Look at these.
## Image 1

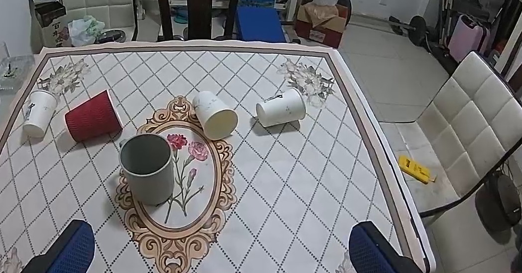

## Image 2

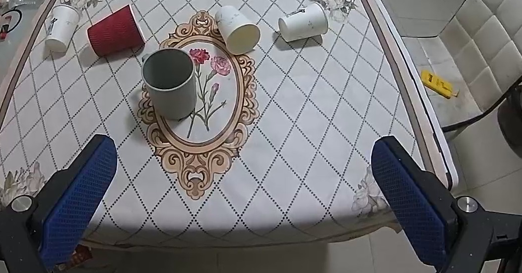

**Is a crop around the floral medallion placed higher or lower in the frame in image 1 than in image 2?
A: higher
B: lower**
B

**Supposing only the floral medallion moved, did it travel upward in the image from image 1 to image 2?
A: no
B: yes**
B

